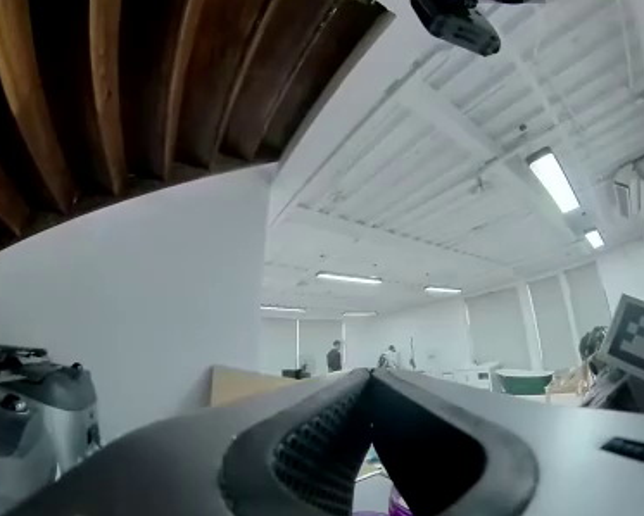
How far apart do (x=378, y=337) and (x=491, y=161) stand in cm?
497.6

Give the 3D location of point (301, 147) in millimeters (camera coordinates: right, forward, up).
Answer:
(-135, 1474, 653)

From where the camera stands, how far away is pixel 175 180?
4.480 feet

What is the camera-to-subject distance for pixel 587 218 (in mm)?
2369

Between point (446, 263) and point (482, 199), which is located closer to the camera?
point (482, 199)

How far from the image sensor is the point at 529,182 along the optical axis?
1715 millimetres

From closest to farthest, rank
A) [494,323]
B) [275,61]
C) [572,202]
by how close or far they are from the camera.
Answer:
[275,61] → [572,202] → [494,323]

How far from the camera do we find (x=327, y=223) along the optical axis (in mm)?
2693

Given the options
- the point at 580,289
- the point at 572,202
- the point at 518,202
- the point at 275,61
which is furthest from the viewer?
the point at 580,289

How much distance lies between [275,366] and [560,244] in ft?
19.98

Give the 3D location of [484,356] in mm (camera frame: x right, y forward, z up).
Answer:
(3517, 4919, -2268)

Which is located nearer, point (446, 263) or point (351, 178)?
point (351, 178)

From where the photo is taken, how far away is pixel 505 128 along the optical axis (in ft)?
4.68

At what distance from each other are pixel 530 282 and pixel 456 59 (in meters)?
5.12

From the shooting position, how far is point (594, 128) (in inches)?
46.71

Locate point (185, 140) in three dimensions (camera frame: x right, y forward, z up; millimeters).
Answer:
(-740, 1259, 607)

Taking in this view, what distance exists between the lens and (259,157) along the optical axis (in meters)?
1.68

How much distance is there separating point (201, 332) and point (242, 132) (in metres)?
1.12

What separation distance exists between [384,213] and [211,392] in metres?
2.20

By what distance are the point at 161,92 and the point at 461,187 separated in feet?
6.77

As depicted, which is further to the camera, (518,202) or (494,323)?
(494,323)

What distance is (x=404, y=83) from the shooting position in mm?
1009

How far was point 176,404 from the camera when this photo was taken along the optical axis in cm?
116.8
